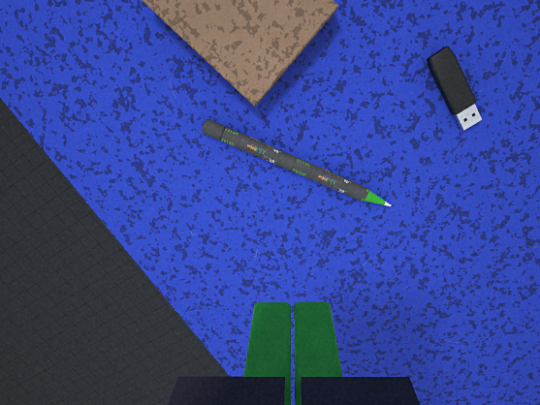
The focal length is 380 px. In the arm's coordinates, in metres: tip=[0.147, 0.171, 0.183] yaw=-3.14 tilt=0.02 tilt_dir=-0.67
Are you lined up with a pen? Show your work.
Pen: pixel (290, 162)
Going straight down, the gripper lands at: (296, 166)
Offset right in the image: about -0.003 m
Offset up in the image: about 0.003 m
Image right, in the arm's axes = (cos(yaw), sin(yaw)) = (cos(-3.14), sin(-3.14)) = (-1.000, -0.002)
Image up, in the arm's axes = (-sin(yaw), cos(yaw)) = (0.002, -1.000)
Move = offset right * image right + offset up * image up = -0.003 * (-1.000, -0.002) + 0.003 * (0.002, -1.000) = (0.003, -0.003) m
New position = tip + move = (0.147, 0.171) + (0.003, -0.003) = (0.150, 0.168) m
Length of the move = sqrt(0.003^2 + (-0.003)^2) = 0.004 m
Lined up (within 0.02 m)? 0.004 < 0.02, so yes
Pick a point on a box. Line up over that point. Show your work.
Box: pixel (246, 35)
Going straight down, the gripper lands at: (296, 166)
Offset right in the image: about -0.026 m
Offset up in the image: about 0.076 m
Image right, in the arm's axes = (cos(yaw), sin(yaw)) = (cos(-3.14), sin(-3.14)) = (-1.000, -0.002)
Image up, in the arm's axes = (-sin(yaw), cos(yaw)) = (0.002, -1.000)
Move = offset right * image right + offset up * image up = -0.026 * (-1.000, -0.002) + 0.076 * (0.002, -1.000) = (0.026, -0.076) m
New position = tip + move = (0.147, 0.171) + (0.026, -0.076) = (0.173, 0.095) m
Length of the move = sqrt(0.026^2 + (-0.076)^2) = 0.080 m
Lined up already (within 0.02 m)? 0.080 >= 0.02, so no
